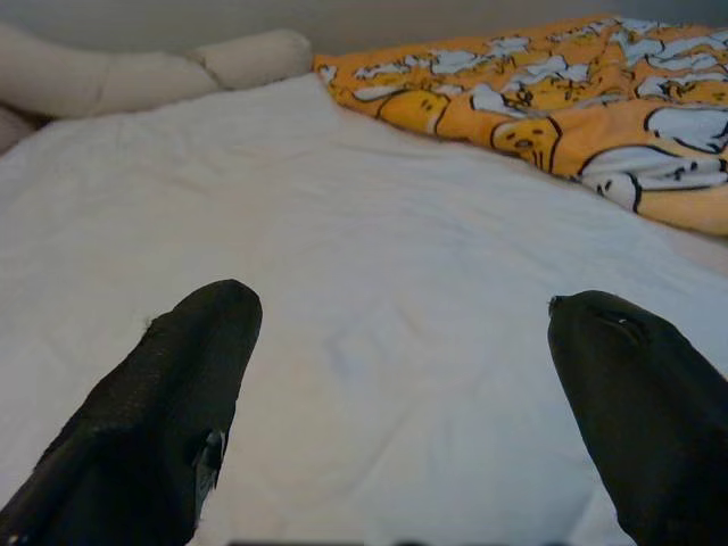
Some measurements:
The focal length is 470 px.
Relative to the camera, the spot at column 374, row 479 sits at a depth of 307 mm.
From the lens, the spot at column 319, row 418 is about 340 mm away.
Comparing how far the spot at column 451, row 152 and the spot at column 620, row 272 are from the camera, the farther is the spot at column 451, row 152.
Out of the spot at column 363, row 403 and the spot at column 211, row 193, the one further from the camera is the spot at column 211, row 193.
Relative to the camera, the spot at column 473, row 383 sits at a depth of 350 mm.
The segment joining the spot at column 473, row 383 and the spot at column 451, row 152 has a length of 420 mm.
